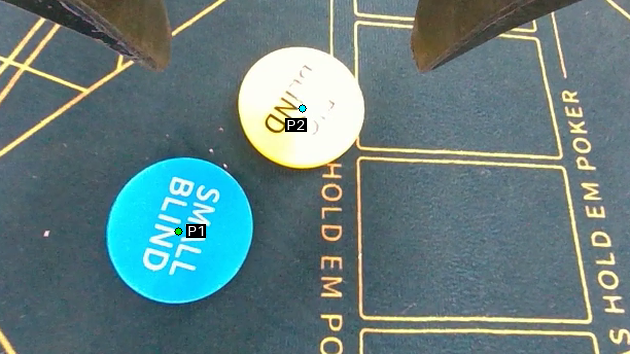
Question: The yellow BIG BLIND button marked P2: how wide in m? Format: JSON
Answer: {"value_m": 0.051}

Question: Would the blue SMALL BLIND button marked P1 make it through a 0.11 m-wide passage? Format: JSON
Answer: {"value": true}

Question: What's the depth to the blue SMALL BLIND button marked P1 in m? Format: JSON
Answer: {"value_m": 0.156}

